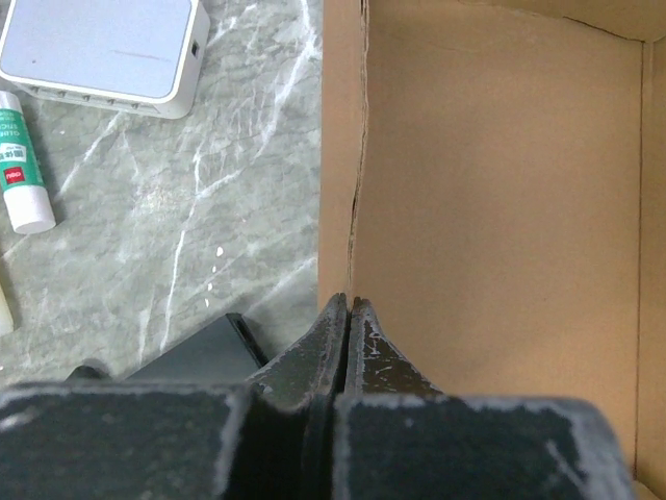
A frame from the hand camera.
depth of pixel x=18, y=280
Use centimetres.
approx. 27.2 centimetres
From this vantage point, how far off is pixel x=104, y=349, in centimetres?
approx. 26.4 centimetres
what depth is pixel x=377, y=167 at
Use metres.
approx. 0.197 metres
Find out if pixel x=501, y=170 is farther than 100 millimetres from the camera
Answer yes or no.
yes
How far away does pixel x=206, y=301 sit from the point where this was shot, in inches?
approx. 10.4 inches
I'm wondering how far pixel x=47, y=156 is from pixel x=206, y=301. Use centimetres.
approx. 13.0 centimetres
